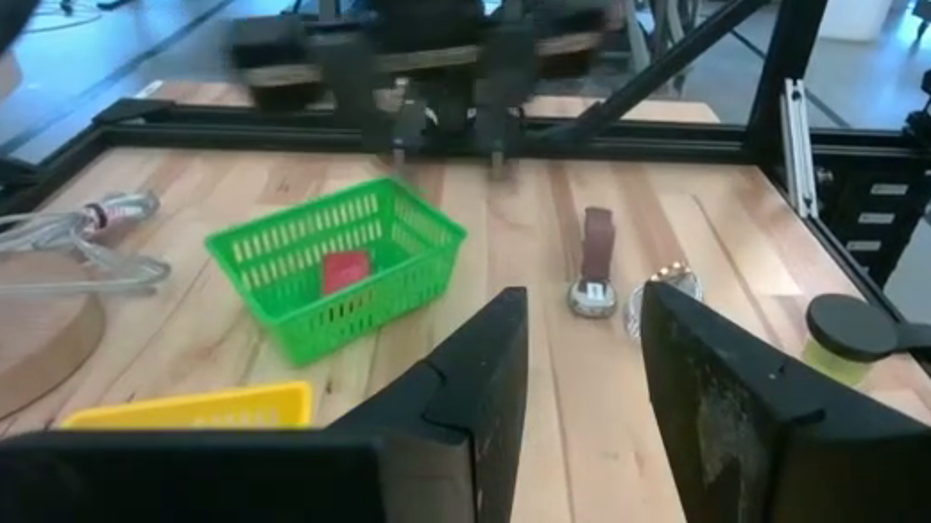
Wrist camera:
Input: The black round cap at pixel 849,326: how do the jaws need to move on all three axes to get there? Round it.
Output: 6 inches right, 4 inches down and 7 inches forward
